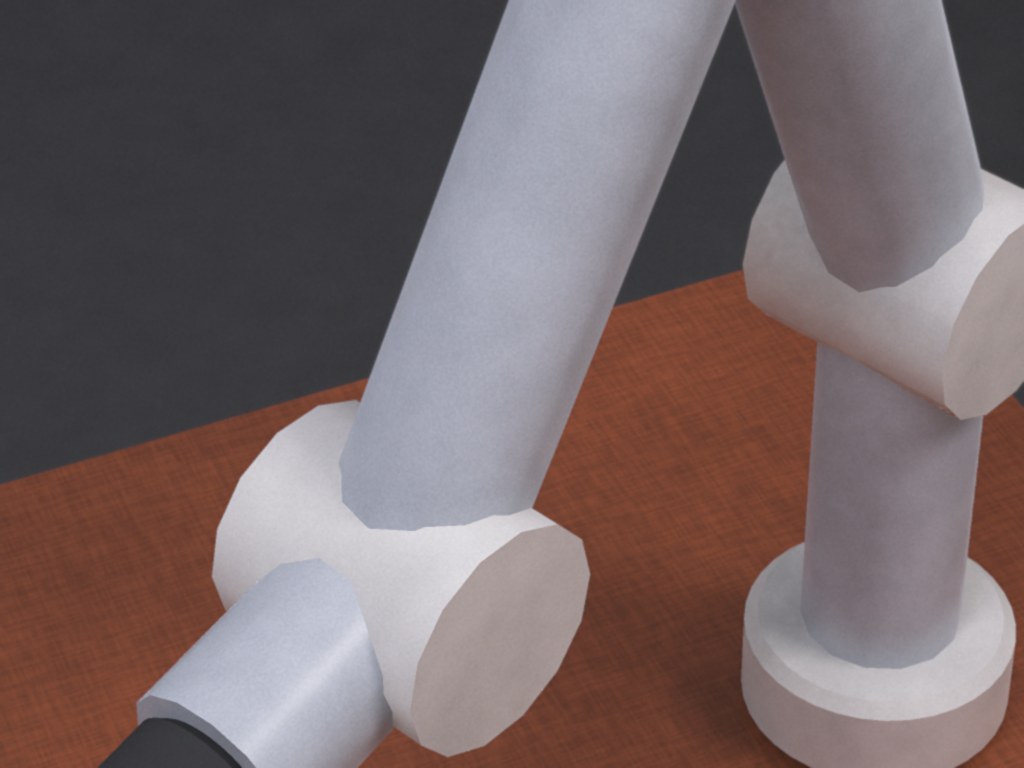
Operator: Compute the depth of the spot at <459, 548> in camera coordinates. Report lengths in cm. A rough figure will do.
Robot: Somewhere near 70 cm.
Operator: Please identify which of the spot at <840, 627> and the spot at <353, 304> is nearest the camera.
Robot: the spot at <840, 627>
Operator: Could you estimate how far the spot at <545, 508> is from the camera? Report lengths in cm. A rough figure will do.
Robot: It's 101 cm away.
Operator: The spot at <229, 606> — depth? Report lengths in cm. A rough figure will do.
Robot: 75 cm from the camera.
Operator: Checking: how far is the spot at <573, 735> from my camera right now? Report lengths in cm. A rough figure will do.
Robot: I'd estimate 93 cm.
